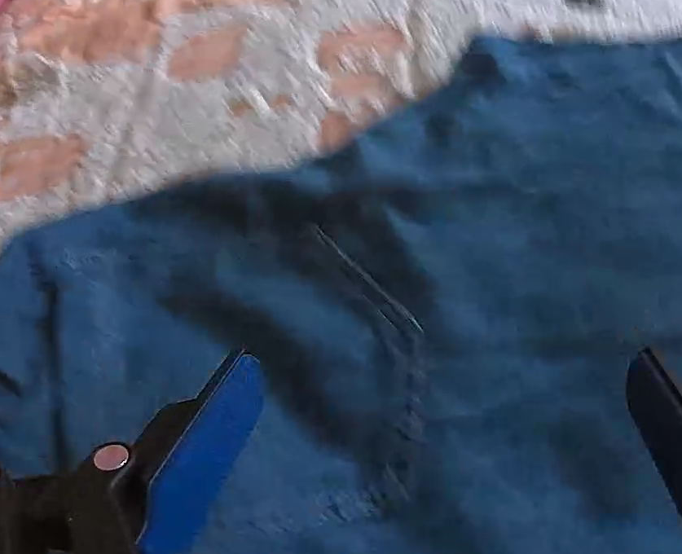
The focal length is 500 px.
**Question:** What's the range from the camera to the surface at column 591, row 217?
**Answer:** Looks like 171 mm.

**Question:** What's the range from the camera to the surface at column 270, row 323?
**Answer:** Looks like 162 mm.

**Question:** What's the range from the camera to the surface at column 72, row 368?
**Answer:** Looks like 137 mm.

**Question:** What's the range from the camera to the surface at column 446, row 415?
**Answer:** Looks like 148 mm.

